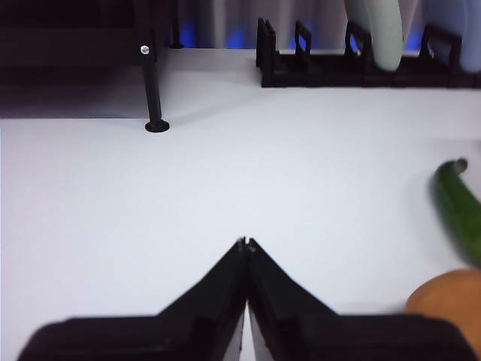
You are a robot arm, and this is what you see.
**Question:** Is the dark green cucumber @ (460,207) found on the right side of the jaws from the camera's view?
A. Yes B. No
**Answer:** A.

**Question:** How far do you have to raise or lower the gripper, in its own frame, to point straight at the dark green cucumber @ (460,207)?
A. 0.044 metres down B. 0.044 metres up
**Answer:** A.

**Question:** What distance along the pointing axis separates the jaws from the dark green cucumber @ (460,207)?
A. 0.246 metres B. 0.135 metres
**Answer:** B.

